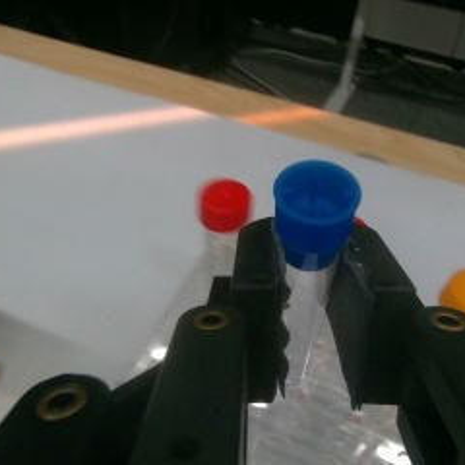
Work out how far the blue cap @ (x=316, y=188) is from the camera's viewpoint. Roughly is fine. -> around 0.07 meters
